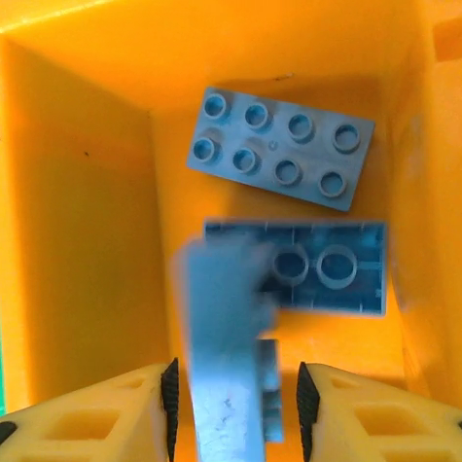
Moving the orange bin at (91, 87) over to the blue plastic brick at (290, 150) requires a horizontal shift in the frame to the right.
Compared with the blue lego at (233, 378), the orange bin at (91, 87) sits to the left in the photo.
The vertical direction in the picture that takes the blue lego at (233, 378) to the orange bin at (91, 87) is up.
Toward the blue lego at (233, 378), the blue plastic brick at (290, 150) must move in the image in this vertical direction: down.
